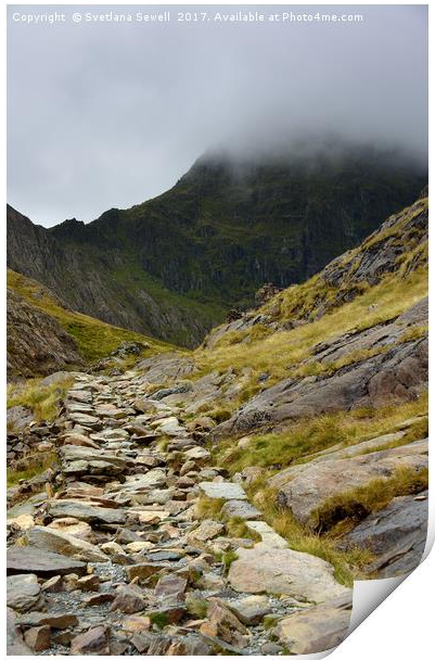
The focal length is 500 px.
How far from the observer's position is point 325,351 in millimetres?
18516

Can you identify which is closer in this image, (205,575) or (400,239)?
(205,575)

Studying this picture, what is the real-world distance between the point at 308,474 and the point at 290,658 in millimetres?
3507

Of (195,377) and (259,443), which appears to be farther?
(195,377)

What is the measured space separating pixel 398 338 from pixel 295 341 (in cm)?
1423

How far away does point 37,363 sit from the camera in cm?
4172

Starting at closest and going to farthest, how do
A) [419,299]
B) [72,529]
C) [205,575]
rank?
[205,575], [72,529], [419,299]

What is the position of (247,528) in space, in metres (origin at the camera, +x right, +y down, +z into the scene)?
(0.53, 3.48, 8.87)

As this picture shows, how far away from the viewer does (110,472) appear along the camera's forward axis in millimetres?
13203

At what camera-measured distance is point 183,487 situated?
12.3m

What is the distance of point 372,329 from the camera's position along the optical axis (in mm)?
17985

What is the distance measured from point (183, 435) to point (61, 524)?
7212 millimetres

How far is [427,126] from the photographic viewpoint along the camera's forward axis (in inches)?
411

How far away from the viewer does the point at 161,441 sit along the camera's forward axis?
16422mm

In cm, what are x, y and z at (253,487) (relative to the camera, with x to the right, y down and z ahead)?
(77, 341, 1090)

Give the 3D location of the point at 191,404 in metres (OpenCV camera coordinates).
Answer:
(-1.13, 3.23, 21.92)

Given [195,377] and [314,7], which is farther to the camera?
[195,377]

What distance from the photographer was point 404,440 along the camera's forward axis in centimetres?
942

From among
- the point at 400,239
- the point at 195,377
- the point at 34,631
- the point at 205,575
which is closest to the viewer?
the point at 34,631

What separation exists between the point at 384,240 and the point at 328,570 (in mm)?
35370

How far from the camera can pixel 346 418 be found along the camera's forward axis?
12.1 meters

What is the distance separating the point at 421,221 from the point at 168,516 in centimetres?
3260

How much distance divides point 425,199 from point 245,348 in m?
18.1
